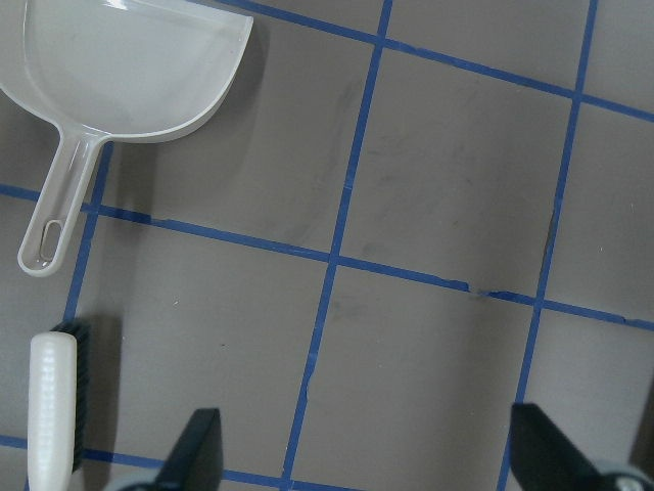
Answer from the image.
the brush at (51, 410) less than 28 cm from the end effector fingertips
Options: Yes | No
No
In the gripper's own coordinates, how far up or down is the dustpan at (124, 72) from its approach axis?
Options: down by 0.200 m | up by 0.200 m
up by 0.200 m
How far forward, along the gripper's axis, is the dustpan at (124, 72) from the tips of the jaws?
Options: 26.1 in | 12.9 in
12.9 in
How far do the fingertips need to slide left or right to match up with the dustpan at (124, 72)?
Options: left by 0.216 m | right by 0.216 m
left by 0.216 m
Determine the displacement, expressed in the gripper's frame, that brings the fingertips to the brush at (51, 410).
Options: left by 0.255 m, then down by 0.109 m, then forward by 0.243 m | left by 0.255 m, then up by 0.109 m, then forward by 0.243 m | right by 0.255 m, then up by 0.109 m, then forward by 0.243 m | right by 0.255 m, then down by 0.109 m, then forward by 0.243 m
left by 0.255 m, then down by 0.109 m, then forward by 0.243 m
